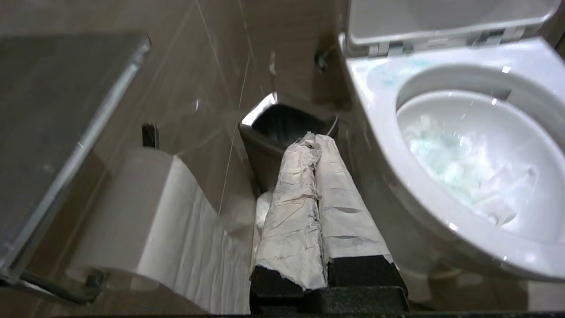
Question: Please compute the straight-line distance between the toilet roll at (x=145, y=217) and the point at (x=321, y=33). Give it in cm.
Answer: Roughly 91.3cm.

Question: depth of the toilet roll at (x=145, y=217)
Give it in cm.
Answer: About 21.2cm from the camera.

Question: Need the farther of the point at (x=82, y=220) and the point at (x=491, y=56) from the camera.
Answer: The point at (x=491, y=56) is the farther one.

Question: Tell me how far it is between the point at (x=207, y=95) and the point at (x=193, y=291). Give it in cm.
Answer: About 41.0cm, straight-line.

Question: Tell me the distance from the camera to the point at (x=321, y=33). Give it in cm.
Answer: 95.9cm.

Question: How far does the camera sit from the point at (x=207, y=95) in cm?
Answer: The camera is 57.3cm from the point at (x=207, y=95).

